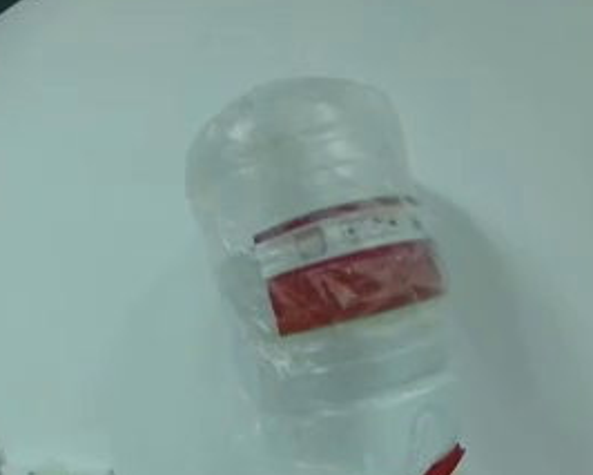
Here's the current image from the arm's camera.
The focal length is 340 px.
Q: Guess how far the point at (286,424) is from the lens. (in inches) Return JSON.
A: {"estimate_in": 11.8}
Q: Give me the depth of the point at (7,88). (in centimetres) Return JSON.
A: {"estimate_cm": 77.7}
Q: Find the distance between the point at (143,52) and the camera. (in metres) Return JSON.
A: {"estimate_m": 0.686}
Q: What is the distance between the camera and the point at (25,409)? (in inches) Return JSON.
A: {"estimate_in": 23.7}
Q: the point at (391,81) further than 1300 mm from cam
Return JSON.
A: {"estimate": false}
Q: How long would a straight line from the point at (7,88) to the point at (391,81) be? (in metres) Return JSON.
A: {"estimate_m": 1.024}
